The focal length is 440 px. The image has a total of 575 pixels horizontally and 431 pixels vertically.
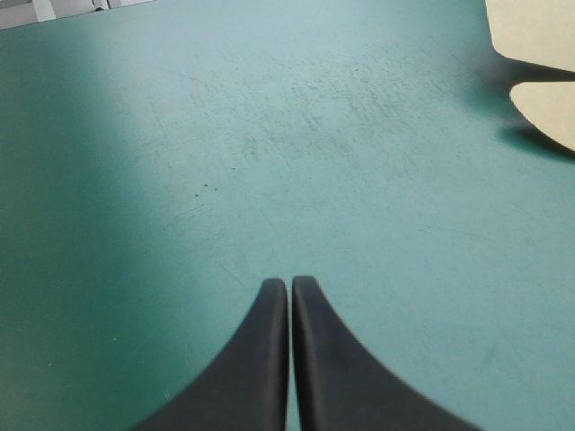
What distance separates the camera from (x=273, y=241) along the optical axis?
346 millimetres

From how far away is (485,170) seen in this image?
0.390 m

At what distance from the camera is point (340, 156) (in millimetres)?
413

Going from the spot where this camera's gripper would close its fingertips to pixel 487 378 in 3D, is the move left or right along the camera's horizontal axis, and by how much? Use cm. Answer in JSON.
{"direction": "right", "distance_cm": 11.9}

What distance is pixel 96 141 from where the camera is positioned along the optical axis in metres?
0.445

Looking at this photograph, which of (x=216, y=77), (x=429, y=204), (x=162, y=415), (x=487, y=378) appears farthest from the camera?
(x=216, y=77)

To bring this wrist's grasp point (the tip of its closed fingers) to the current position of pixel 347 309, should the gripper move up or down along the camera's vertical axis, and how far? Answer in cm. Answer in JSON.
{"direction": "down", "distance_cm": 4.7}

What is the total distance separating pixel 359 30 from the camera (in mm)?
595

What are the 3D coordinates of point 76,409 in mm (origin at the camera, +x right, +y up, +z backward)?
(-121, -127, -263)

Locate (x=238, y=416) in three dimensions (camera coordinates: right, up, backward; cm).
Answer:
(-0.6, -3.1, -6.1)

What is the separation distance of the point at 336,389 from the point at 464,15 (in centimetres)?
65.0

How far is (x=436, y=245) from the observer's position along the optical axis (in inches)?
13.21

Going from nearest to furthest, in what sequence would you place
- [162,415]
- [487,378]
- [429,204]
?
[162,415] < [487,378] < [429,204]

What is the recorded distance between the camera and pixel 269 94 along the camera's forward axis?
1.622ft

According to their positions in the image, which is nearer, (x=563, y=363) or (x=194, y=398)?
(x=194, y=398)

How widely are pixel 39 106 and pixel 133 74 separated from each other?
4.31 inches

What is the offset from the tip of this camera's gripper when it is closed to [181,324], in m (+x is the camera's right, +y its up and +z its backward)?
(-0.070, -0.057, -0.179)

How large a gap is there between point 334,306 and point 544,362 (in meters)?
0.129

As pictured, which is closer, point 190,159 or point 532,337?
point 532,337

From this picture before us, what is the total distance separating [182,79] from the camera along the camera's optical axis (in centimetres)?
52.5

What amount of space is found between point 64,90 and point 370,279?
1.355 ft

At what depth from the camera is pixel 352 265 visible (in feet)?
1.071

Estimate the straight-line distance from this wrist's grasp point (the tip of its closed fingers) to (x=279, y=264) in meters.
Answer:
0.212

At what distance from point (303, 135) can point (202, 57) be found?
206 millimetres

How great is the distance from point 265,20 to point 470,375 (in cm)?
52.9

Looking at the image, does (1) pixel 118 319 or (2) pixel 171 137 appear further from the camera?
(2) pixel 171 137

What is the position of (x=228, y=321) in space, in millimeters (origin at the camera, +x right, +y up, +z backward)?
(-37, -87, -299)
